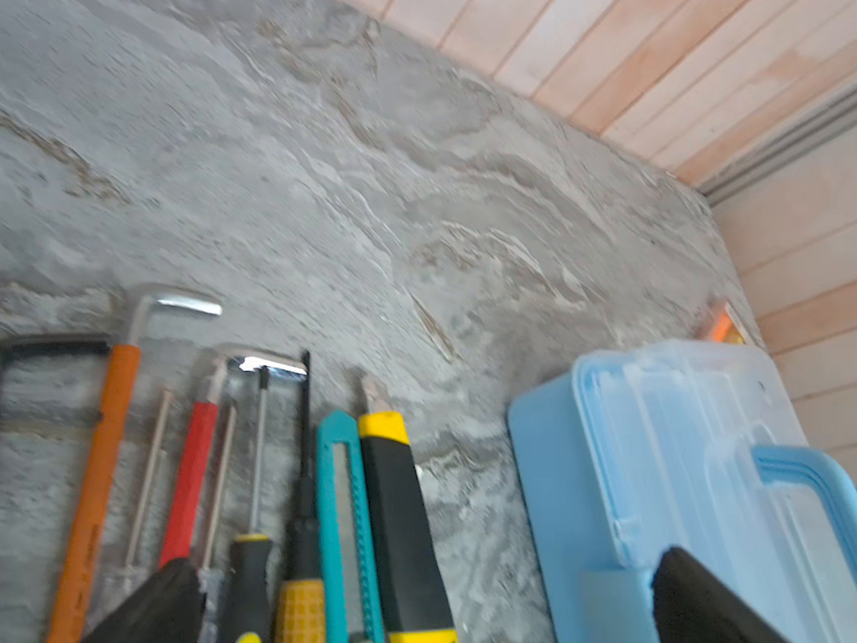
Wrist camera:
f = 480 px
in the photo, which way should the gripper shift sideways to get in line with the orange-sleeved hex key at (x=148, y=297)?
Answer: left
Does a forward move of 7 cm take the gripper's fingertips past the orange-sleeved hex key at (x=148, y=297)? Write 1 for yes and 0 for no.
Answer: 0
